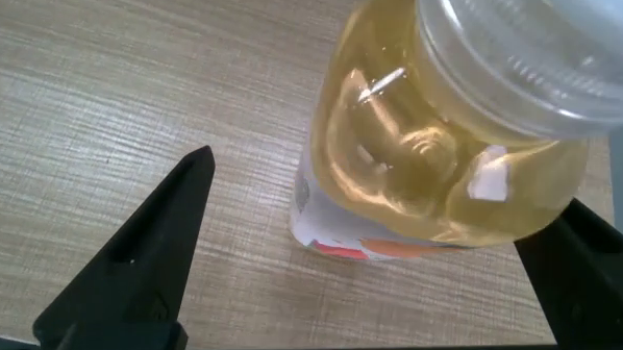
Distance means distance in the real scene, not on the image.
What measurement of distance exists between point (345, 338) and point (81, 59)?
236 millimetres

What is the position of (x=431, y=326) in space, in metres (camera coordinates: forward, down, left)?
(0.197, 0.089, -0.071)

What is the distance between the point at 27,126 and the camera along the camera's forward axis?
20.2 cm

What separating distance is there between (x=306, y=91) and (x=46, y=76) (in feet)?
0.535

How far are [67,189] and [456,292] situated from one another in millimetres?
237

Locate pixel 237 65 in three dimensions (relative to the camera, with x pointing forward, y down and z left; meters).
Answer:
(0.231, -0.075, 0.050)

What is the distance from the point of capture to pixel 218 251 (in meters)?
0.195

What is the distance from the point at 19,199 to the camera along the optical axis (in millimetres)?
190

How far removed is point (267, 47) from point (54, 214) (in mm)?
165

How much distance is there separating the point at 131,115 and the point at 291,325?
159mm

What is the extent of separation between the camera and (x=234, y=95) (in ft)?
0.737

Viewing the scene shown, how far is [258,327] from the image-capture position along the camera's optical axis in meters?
0.186

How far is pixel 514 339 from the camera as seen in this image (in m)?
0.201

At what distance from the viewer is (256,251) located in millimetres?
199

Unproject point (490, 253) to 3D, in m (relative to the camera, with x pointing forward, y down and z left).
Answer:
(0.214, 0.050, -0.114)

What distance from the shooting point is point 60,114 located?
0.207m

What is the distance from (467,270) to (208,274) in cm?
15.6

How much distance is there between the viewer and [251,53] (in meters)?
0.235
